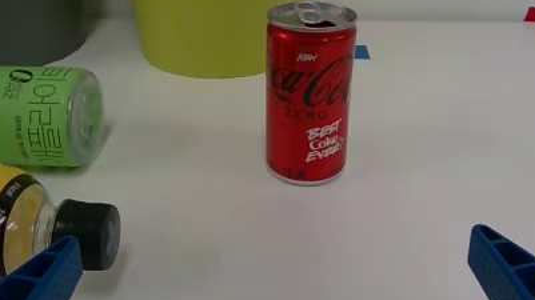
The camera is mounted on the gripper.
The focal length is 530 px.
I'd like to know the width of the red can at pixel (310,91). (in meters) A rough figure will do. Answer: 0.05 m
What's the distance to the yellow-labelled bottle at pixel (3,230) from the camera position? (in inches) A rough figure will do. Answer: 9 in
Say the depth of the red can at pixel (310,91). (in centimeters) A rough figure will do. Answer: 30 cm
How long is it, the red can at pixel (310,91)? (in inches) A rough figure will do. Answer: 4 in
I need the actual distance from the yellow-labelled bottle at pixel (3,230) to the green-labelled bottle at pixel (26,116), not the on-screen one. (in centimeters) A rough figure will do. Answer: 10 cm
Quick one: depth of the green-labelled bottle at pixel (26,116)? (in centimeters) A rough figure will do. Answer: 31 cm
